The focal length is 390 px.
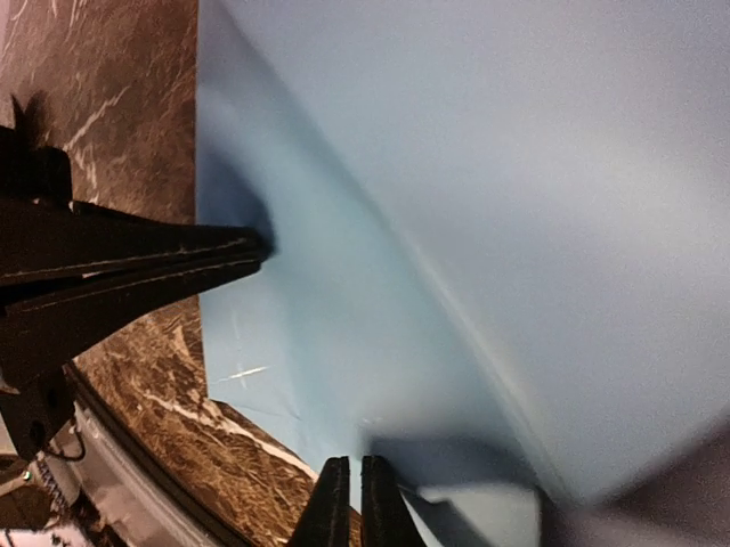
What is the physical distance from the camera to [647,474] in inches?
2.63

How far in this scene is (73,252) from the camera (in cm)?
7.5

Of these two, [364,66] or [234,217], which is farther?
[234,217]

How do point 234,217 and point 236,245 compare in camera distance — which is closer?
point 236,245

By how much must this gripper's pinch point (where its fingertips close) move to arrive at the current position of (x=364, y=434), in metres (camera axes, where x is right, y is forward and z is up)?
(0.003, 0.018, 0.003)

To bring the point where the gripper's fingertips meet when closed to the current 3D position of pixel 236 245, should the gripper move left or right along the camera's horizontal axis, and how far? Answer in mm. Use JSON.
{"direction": "left", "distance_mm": 31}

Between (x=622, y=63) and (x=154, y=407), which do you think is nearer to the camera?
(x=622, y=63)

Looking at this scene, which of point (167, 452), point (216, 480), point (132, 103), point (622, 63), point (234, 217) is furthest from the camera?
point (167, 452)

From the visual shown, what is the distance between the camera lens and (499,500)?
0.295 ft

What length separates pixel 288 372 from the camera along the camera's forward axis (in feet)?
0.405

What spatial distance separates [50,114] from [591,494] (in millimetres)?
383

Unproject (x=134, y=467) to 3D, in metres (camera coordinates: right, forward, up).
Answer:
(-0.197, 0.281, -0.173)

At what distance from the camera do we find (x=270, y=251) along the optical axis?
115 millimetres

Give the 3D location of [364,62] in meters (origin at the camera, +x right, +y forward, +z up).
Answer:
(0.002, 0.082, 0.049)

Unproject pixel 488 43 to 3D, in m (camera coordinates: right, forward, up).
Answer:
(0.028, 0.068, 0.047)

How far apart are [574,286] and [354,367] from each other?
0.205 feet

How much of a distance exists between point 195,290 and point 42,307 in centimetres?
4.0

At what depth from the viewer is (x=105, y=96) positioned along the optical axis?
166mm

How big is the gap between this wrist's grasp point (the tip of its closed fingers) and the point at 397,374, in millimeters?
29

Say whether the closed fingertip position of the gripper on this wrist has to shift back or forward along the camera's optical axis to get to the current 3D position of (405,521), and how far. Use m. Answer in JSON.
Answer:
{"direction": "back", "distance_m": 0.030}

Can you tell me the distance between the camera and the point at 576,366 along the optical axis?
0.235ft

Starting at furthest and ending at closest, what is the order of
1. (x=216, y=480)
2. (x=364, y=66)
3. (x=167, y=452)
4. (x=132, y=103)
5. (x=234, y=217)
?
(x=167, y=452)
(x=216, y=480)
(x=132, y=103)
(x=234, y=217)
(x=364, y=66)

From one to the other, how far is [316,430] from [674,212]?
12.0 centimetres

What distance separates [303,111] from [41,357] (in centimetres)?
9.0

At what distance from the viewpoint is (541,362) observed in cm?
7.6

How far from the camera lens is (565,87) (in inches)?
2.47

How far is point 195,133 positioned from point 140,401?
18.6 cm
